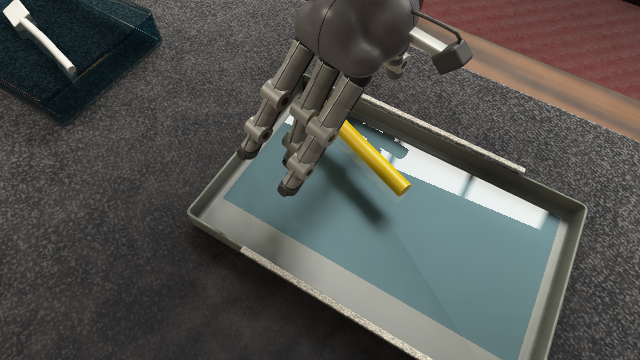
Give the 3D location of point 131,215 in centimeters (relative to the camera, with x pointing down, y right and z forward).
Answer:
(4.7, -24.9, 52.6)

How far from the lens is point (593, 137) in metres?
0.617

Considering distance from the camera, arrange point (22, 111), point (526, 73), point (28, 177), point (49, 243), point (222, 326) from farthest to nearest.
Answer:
point (526, 73) → point (22, 111) → point (28, 177) → point (49, 243) → point (222, 326)

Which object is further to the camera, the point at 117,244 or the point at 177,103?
the point at 177,103

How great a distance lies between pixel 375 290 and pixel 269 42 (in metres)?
0.454

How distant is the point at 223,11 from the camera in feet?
2.382

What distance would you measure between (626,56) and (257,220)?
1974mm

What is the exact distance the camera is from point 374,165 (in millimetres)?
511

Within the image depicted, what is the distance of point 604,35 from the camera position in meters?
1.811

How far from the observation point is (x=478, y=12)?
1.856 meters

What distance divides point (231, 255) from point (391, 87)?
0.368 metres

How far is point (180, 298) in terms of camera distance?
47.6 cm

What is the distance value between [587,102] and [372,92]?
374 mm

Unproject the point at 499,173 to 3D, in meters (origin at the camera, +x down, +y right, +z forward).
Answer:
(-0.009, 0.250, 0.556)

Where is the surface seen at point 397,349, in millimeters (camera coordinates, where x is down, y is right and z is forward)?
(195, 89, 458)

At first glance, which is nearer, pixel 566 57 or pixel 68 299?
pixel 68 299

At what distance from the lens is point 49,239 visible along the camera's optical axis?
50.6 centimetres

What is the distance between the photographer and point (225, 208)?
0.530 metres

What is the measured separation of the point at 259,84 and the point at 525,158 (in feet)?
1.396

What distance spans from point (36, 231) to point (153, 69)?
0.299m

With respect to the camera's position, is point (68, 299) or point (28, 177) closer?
point (68, 299)

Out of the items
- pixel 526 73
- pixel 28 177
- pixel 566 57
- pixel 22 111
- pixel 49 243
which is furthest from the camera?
pixel 566 57

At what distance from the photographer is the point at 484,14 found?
1851mm
